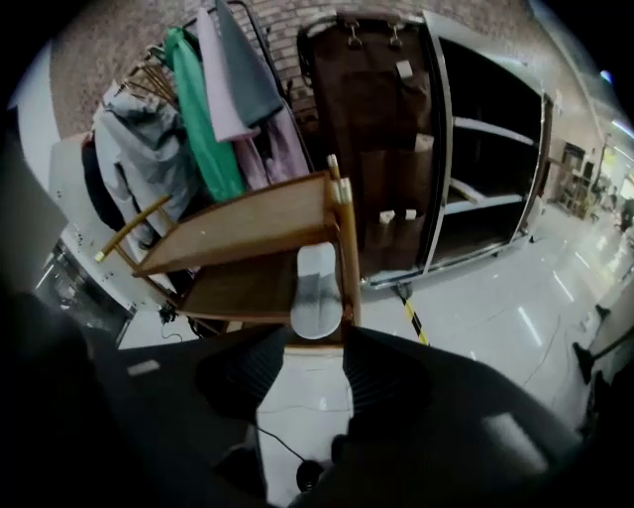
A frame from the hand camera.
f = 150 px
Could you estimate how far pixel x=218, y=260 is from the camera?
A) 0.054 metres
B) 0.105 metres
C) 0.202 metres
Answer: C) 0.202 metres
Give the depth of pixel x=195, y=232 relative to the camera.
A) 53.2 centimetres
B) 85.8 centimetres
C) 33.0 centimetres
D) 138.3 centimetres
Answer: C) 33.0 centimetres
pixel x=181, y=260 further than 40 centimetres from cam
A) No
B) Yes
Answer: A) No
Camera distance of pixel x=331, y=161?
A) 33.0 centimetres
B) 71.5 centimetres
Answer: A) 33.0 centimetres
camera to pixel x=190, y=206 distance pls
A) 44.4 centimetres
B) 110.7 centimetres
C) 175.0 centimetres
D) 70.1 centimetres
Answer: D) 70.1 centimetres
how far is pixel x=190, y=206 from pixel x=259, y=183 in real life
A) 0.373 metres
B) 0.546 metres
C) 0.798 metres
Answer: B) 0.546 metres
